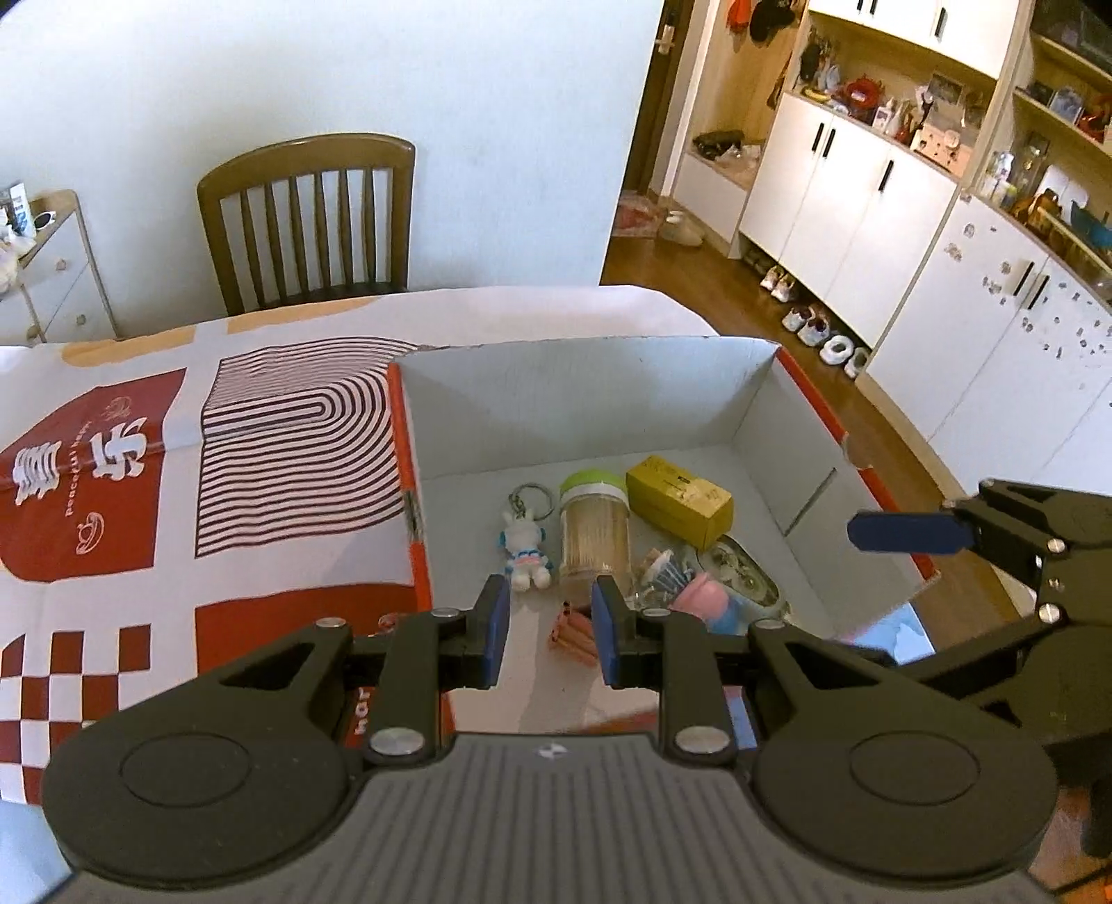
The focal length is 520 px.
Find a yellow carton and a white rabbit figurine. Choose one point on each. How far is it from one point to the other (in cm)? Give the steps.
Yellow carton: at (681, 503), depth ≈ 33.0 cm
White rabbit figurine: at (527, 566), depth ≈ 31.7 cm
Offset across the image ≈ 10.6 cm
Depth offset = 33.0 − 31.7 = 1.3 cm
Straight-line distance = √(offset across the image² + depth offset²) = √(10.6² + 1.3²) = 10.7 cm
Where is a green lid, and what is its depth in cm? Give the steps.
Location: (592, 475)
Edge pixels: (563, 482), (624, 481)
Apparent size = √((624 − 563)² + (482 − 481)²) = 61 px
True size ≈ 4.0 cm
Depth = focal length × true size ÷ apparent size = 520 × 4.0 ÷ 61 = 34.1 cm
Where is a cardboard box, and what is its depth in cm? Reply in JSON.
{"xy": [484, 418], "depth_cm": 34.0}
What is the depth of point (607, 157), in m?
1.11
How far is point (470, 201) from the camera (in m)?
1.09
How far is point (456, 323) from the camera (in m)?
0.49
